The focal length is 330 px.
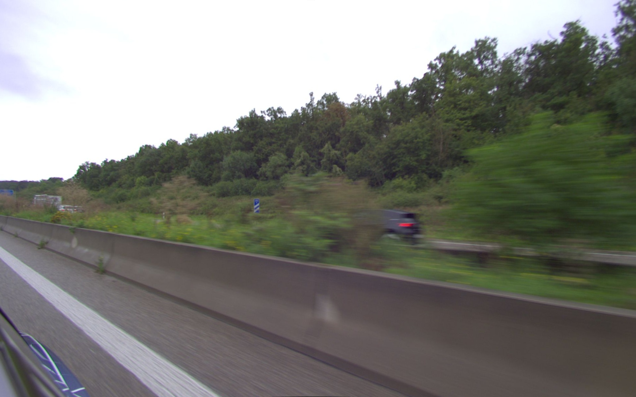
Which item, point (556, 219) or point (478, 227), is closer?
point (556, 219)

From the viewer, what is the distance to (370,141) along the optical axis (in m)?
43.8

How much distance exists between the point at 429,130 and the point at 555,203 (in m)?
39.8

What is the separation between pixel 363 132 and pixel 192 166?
1589 inches

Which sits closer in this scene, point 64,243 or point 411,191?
point 64,243

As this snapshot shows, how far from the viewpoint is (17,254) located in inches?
401

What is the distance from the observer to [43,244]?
11.0 m

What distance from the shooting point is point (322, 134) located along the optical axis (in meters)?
54.6

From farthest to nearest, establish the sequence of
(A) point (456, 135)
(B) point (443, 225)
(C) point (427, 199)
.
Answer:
(A) point (456, 135) > (C) point (427, 199) > (B) point (443, 225)

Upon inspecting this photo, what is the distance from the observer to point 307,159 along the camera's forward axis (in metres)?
50.8

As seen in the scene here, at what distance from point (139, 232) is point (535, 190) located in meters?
7.51

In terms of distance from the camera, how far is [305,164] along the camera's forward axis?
50421 millimetres

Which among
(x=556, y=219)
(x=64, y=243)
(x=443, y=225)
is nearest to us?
(x=556, y=219)

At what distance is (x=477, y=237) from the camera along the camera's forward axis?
4.01 meters

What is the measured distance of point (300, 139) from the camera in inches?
2335

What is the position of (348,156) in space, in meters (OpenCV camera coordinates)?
(5.58, -6.36, 52.58)

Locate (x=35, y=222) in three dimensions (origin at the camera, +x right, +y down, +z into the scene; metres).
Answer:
(-11.61, 1.01, 13.82)

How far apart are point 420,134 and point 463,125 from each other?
7359 mm

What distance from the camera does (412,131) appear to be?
3880 centimetres

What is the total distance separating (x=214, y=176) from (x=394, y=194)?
4779 cm

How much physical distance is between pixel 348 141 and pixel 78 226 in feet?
142

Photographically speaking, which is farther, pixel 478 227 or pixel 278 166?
pixel 278 166

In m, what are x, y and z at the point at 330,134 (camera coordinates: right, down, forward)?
(2.73, -9.82, 53.23)
